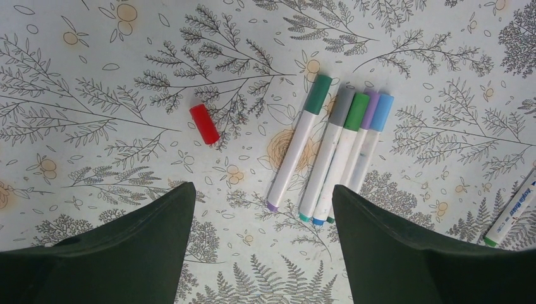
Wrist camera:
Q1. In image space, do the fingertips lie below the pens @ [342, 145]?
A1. Yes.

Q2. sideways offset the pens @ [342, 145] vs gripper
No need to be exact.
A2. My estimate is 6 centimeters to the right.

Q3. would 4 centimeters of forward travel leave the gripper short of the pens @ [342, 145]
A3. yes

